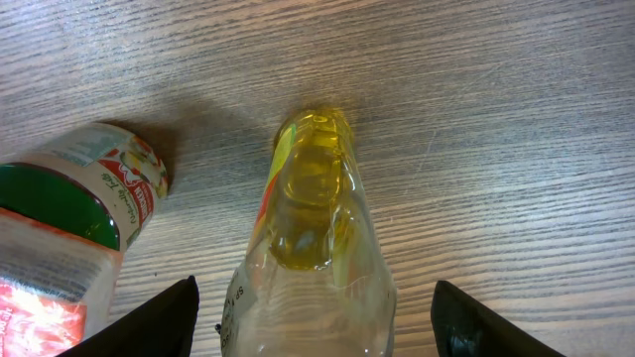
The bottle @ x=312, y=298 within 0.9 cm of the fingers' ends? nope
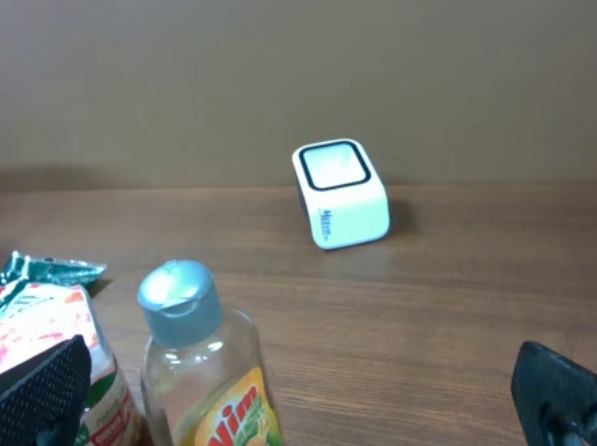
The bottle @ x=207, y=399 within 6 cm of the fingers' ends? nope
